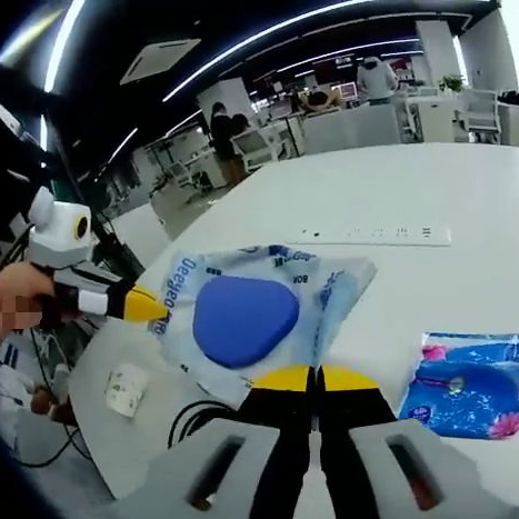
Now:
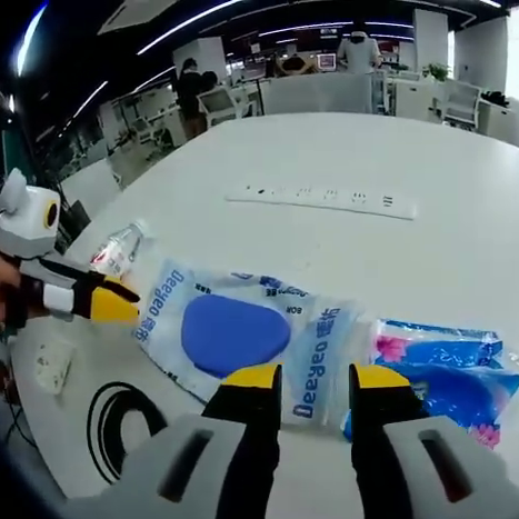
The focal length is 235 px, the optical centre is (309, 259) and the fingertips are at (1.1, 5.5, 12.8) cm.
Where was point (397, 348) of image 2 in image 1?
[438, 353]
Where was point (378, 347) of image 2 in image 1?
[423, 353]
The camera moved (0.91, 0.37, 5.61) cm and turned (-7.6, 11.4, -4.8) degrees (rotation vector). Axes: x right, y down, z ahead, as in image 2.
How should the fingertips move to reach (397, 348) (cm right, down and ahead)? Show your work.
In image 1: (438, 353)
Lens distortion: too large to triangulate
Estimated depth ≈ 17.0 cm
Right of the camera ≈ 7.1 cm
Down from the camera ≈ 7.1 cm
Offset = (right, down, depth) - fingertips = (7.1, 7.1, 17.0) - (1.1, 5.5, 12.8) = (6.0, 1.6, 4.2) cm
Between the fingers? no
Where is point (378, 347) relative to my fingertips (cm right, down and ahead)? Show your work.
In image 1: (423, 353)
Lens distortion: too large to triangulate
Estimated depth ≈ 17.1 cm
Right of the camera ≈ 5.5 cm
Down from the camera ≈ 6.9 cm
Offset = (right, down, depth) - fingertips = (5.5, 6.9, 17.1) - (1.1, 5.5, 12.8) = (4.4, 1.4, 4.3) cm
Between the fingers? no
